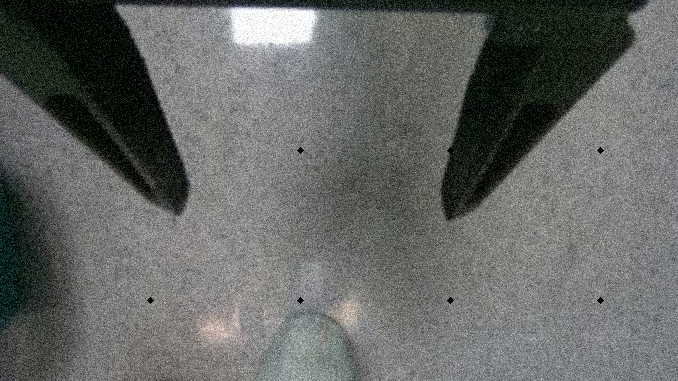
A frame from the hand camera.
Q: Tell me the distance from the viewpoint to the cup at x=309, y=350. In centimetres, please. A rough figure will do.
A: Approximately 24 cm.
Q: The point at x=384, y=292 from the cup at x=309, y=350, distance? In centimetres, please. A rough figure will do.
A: ~9 cm
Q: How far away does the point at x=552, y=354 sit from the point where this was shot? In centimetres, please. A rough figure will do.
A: I'd say 32 cm.
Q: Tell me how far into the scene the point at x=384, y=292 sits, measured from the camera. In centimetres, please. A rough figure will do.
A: I'd say 30 cm.
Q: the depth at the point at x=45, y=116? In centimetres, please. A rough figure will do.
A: Roughly 27 cm.
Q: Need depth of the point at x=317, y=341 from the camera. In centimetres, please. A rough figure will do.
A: It's about 26 cm away.
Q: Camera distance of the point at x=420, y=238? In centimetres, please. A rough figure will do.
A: Approximately 30 cm.
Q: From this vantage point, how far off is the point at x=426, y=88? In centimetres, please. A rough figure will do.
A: Approximately 28 cm.
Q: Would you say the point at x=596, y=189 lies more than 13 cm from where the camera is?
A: yes
